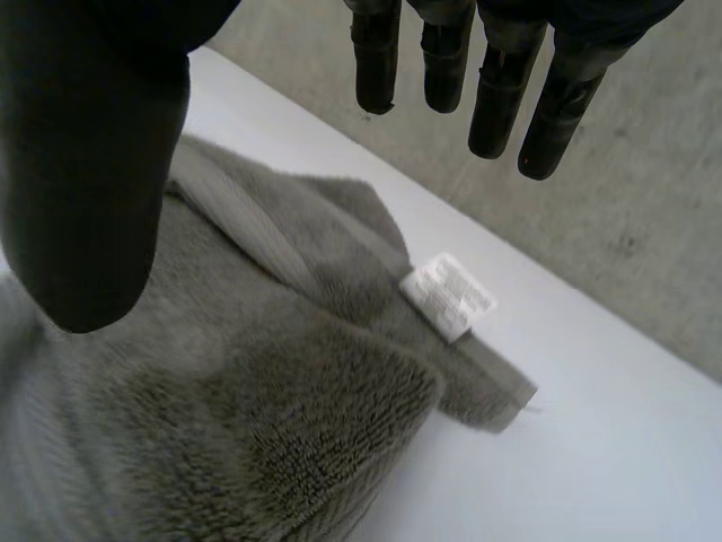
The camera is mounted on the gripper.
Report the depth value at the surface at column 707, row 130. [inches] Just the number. 16.8
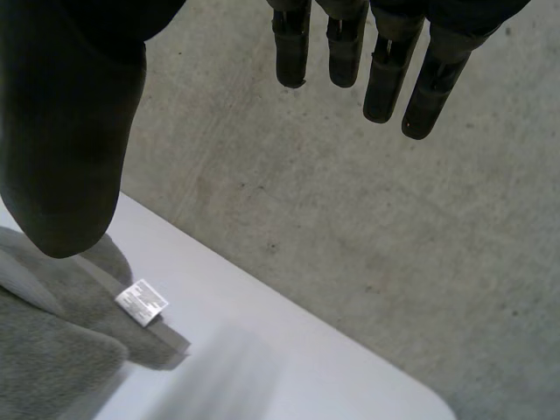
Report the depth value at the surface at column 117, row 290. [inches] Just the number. 15.7
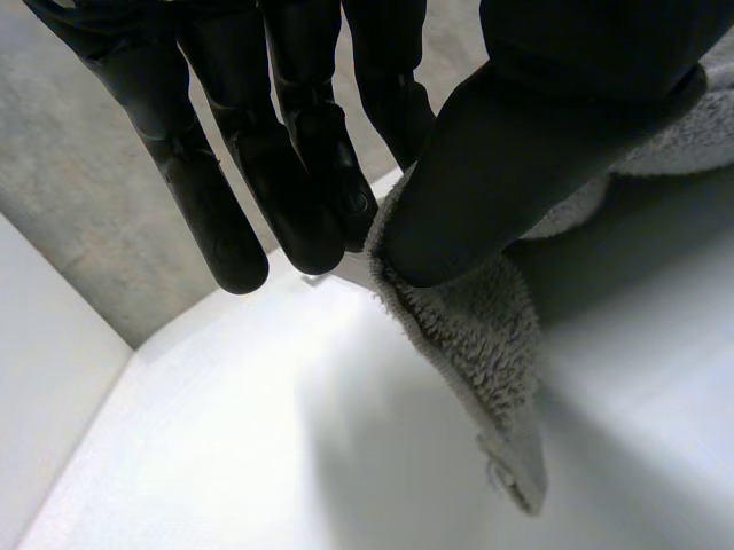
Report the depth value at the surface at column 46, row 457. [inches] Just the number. 14.9
